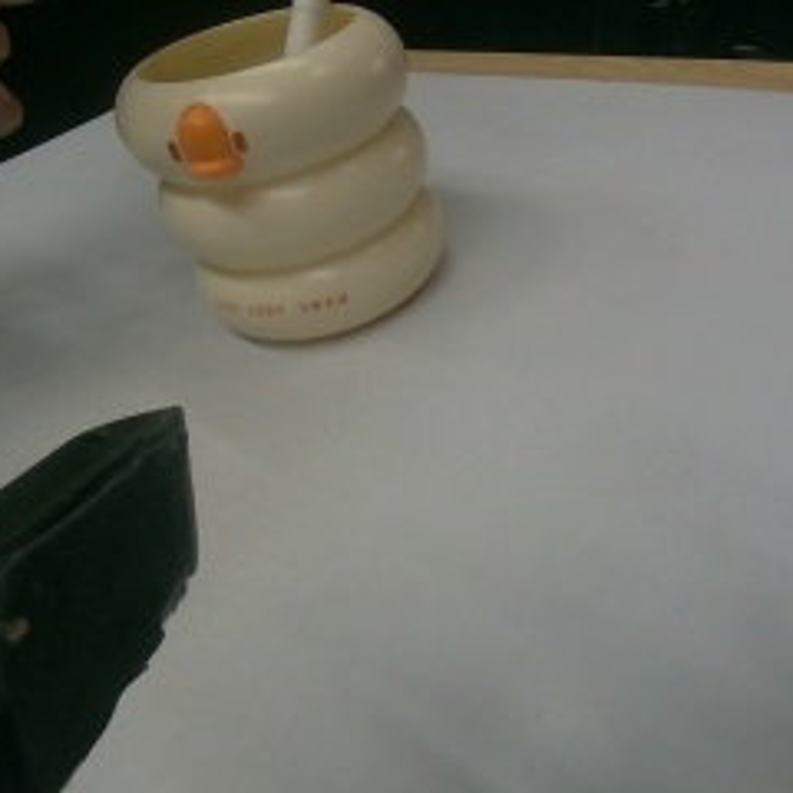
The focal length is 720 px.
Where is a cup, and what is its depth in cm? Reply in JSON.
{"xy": [275, 140], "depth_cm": 21.9}
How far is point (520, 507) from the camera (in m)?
0.200
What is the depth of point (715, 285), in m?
0.259
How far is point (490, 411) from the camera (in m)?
0.231
